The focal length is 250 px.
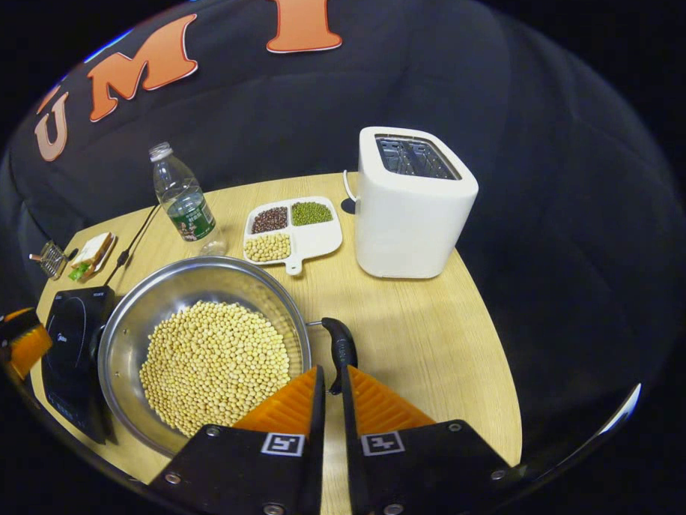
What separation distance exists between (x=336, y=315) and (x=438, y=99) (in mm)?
606

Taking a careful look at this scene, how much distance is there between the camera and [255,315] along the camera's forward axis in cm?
27.4

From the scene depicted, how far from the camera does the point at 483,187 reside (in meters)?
0.572

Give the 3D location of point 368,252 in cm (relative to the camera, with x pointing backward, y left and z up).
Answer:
(-28.7, -3.1, 0.7)

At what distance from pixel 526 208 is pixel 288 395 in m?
0.693

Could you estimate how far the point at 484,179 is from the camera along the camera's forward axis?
0.550 metres

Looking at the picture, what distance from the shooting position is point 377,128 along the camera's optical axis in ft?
1.058

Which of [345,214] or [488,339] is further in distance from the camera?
[345,214]

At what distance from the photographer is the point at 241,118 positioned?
0.440 meters

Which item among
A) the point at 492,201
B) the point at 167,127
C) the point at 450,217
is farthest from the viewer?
the point at 492,201

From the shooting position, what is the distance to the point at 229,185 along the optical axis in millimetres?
581

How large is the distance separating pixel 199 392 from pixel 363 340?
0.208 m

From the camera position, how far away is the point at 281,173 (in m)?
0.587

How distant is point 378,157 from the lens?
24.1cm

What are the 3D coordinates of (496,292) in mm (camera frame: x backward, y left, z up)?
(-656, -501, -124)

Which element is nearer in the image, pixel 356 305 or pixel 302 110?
pixel 356 305

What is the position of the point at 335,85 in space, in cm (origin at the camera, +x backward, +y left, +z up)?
(-41.5, 0.8, 44.6)

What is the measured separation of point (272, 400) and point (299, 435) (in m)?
0.038

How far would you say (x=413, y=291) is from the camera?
0.307 m

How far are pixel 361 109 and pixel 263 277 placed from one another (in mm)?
502

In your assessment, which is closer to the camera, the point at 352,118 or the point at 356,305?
the point at 356,305

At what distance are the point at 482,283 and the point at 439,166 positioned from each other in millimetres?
621

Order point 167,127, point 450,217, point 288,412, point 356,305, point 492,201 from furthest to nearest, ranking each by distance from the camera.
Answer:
1. point 492,201
2. point 167,127
3. point 356,305
4. point 450,217
5. point 288,412
